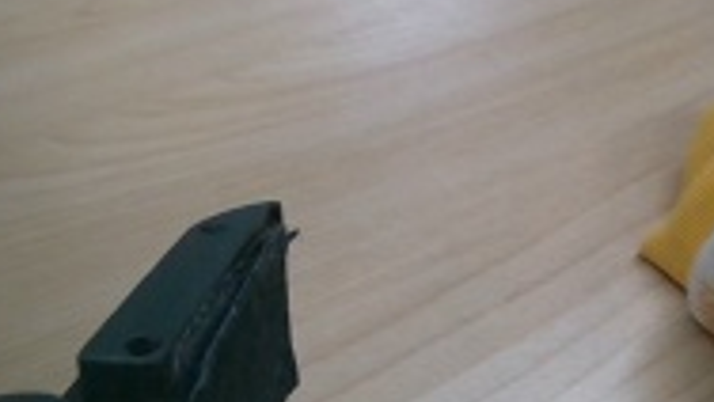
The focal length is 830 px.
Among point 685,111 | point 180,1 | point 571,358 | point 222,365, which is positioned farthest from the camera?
point 180,1

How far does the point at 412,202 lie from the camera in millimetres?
240

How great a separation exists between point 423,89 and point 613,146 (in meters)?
0.064

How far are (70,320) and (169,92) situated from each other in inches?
3.22

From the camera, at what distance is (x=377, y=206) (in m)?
0.239

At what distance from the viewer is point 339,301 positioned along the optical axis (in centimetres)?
22.0

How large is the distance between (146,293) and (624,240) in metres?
0.181

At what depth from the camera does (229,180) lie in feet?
0.802

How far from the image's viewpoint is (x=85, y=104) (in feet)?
0.859

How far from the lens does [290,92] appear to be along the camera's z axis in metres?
0.266

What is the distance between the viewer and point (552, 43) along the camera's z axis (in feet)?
0.928

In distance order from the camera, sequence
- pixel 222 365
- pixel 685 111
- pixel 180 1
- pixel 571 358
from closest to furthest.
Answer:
1. pixel 222 365
2. pixel 571 358
3. pixel 685 111
4. pixel 180 1

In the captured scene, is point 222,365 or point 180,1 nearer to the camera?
point 222,365

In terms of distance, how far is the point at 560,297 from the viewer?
0.220m

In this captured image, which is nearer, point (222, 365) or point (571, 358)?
point (222, 365)

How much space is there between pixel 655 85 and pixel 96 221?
0.182 meters

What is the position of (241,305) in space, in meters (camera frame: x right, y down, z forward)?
(-0.011, 0.010, 0.084)

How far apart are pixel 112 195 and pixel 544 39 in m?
0.152

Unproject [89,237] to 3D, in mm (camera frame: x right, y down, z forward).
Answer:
(-71, 10, 232)

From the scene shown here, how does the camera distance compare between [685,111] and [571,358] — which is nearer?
[571,358]

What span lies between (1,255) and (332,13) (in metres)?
0.132

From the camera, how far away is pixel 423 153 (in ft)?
0.825

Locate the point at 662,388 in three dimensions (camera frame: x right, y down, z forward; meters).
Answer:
(0.079, 0.049, 0.204)
